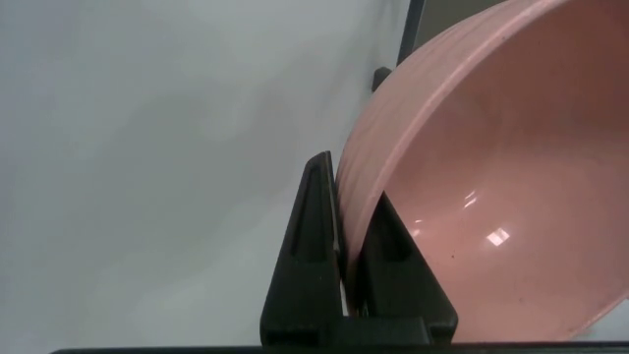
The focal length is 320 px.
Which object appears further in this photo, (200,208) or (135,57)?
(200,208)

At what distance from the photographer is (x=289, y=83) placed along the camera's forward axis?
19.9cm

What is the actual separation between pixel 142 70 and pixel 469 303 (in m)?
0.177

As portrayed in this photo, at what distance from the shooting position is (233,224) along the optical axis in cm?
26.0

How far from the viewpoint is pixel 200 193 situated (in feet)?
0.691

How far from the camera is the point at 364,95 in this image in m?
0.259

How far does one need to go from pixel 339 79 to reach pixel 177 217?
144 millimetres

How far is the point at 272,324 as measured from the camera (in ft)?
0.206

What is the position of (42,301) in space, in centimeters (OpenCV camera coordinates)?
(-15.5, 6.8, 18.6)

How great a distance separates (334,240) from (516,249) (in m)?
0.117

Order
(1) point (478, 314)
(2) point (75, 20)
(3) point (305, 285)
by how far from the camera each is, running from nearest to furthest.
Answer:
(3) point (305, 285)
(2) point (75, 20)
(1) point (478, 314)

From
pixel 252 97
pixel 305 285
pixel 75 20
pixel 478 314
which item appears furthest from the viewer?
pixel 252 97

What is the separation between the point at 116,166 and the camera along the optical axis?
0.160m

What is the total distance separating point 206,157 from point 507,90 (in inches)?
6.16

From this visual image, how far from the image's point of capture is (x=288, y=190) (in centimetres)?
27.9

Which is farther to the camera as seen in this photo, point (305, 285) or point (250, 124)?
point (250, 124)

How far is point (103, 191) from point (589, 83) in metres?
0.215

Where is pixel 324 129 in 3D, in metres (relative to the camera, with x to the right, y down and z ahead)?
(0.010, -0.042, 0.256)

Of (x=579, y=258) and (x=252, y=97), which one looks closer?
(x=579, y=258)

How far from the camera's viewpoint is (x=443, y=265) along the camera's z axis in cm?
15.2

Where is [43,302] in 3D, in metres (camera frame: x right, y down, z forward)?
(-0.155, 0.069, 0.187)

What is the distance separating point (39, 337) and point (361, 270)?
0.236m

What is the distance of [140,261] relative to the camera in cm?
21.6
